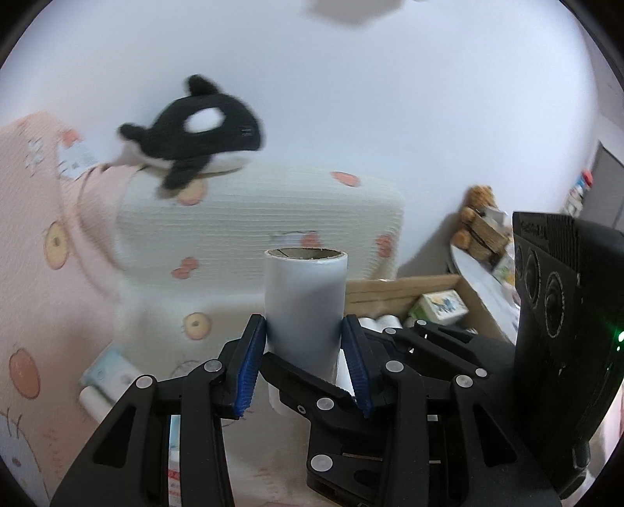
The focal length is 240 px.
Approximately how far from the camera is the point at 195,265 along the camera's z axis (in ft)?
1.240

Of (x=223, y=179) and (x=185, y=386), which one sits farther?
(x=223, y=179)

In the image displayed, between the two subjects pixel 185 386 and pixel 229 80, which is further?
pixel 229 80

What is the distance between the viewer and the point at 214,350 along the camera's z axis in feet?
1.191

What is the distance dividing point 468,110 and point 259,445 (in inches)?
34.02

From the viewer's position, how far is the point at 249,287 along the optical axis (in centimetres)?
45.1

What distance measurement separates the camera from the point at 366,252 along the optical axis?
47.9 cm

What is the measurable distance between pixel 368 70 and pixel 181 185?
40.0 centimetres

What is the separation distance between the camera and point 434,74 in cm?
37.7

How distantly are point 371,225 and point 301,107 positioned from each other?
0.841 ft

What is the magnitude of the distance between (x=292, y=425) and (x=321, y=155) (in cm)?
48.4

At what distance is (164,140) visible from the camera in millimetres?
254

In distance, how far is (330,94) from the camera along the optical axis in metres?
0.372

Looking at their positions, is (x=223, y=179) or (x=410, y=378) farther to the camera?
(x=223, y=179)

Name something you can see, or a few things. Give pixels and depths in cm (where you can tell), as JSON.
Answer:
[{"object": "small printed carton", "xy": [438, 308], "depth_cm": 30.8}, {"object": "cardboard box", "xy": [393, 290], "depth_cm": 30.7}, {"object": "teddy bear", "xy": [481, 196], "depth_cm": 65.2}, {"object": "cardboard core", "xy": [305, 300], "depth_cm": 10.2}, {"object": "cream pillow", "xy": [257, 218], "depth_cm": 36.0}, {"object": "pale blue packet", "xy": [111, 368]}]

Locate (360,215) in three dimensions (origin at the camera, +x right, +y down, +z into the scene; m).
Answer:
(0.091, -0.076, 0.413)

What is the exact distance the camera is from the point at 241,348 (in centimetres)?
8.6

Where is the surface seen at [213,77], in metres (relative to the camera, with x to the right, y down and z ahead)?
(-0.155, -0.296, 0.286)
